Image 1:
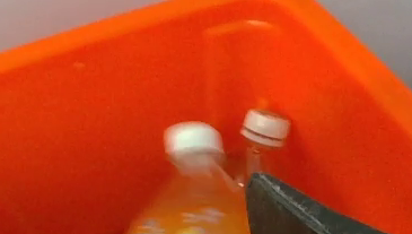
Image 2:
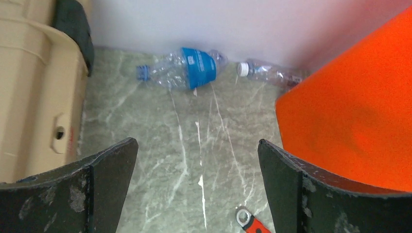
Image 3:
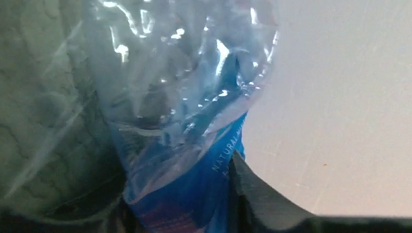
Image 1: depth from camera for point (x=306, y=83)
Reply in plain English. 31.9 centimeters.
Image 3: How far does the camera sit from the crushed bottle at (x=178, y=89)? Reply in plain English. About 12.8 centimeters from the camera.
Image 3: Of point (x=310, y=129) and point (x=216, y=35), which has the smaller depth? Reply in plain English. Point (x=216, y=35).
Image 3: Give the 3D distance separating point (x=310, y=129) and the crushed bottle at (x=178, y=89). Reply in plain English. Roughly 9.3 centimeters.
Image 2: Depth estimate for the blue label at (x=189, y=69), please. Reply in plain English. 44.7 centimeters.
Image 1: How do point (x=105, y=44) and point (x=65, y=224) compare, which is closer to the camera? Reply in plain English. It's point (x=105, y=44).
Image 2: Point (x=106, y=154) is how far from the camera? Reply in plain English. Looks like 10.8 centimeters.
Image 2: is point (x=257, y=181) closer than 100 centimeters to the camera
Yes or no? Yes
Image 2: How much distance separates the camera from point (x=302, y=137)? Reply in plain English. Roughly 44.8 centimeters.
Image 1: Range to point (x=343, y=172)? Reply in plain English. Looks like 31.7 centimeters.
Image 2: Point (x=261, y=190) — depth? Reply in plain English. Around 46.0 centimeters.
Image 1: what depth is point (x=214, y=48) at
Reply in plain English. It's about 34.6 centimeters away.
